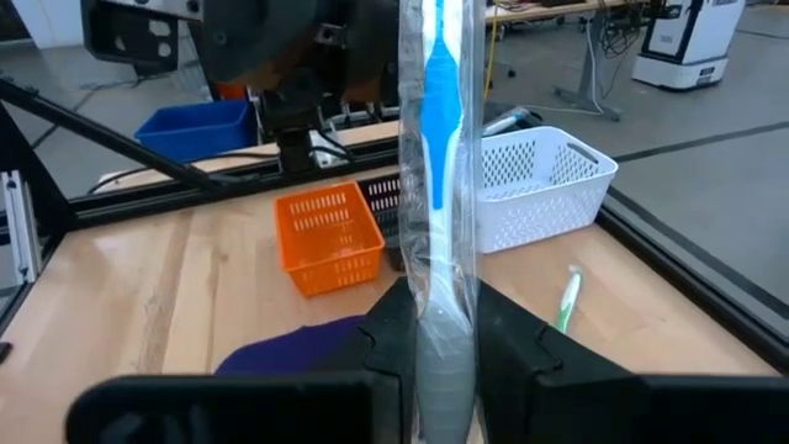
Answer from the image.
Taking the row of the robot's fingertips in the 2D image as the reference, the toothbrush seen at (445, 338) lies below it.
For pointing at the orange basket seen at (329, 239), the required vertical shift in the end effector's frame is down.
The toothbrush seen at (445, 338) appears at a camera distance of 3 in.
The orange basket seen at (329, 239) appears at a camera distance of 21 in.
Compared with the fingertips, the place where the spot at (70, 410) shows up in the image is lower.
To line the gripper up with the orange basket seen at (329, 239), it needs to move 4 in left.
